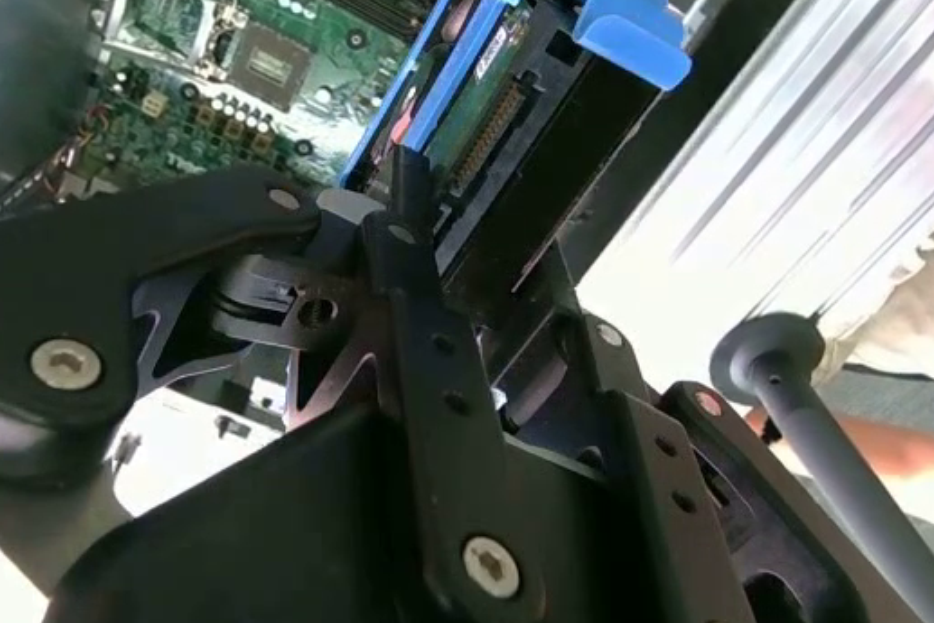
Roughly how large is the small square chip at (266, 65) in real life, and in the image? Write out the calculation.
True size ~ 4.3 cm
Opposite edges: (235, 49), (302, 83)
Size in pixels = sqrt((302 - 235)**2 + (83 - 49)**2) = 75 px
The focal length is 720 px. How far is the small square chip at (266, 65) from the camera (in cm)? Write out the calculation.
Depth = focal length * true size / size in pixels = 720 * 4.3 / 75 = 41.3 cm
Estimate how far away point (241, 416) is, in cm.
35.0
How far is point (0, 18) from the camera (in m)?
0.286
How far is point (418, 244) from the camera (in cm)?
11.7
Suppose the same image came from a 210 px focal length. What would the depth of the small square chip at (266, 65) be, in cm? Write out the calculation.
Depth = focal length * true size / size in pixels = 210 * 4.3 / 75 = 12.0 cm
